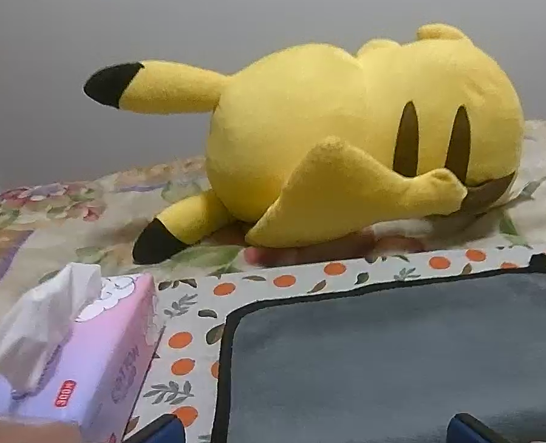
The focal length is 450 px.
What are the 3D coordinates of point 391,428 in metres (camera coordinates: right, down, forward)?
(0.066, 0.114, 0.227)

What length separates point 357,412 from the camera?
24.7 cm

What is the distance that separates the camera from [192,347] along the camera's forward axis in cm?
35.5

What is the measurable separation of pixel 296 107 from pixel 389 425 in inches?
13.55

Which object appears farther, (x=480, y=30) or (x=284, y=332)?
(x=480, y=30)

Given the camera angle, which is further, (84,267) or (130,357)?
(84,267)

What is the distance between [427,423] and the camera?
227 mm

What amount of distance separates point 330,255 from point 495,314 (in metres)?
0.205

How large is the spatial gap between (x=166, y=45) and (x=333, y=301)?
137.2 centimetres

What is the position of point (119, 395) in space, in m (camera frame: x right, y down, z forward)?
(-0.106, 0.111, 0.275)

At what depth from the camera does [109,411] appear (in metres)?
0.256

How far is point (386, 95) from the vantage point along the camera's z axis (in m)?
0.497

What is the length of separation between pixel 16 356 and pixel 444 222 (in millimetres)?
482

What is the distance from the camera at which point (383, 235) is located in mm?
512

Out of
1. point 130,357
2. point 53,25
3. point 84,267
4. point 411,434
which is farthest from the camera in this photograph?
point 53,25

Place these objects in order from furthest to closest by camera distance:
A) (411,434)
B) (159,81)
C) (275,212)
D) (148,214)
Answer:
1. (148,214)
2. (159,81)
3. (275,212)
4. (411,434)

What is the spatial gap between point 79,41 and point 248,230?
133.3 centimetres

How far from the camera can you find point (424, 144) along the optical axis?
0.487 m

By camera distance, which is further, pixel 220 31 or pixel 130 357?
pixel 220 31

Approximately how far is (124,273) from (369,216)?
298 mm

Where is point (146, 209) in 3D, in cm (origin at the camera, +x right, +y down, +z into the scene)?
(-20.2, -2.4, 70.7)

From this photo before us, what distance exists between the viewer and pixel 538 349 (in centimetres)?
27.3

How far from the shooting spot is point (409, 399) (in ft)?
0.820
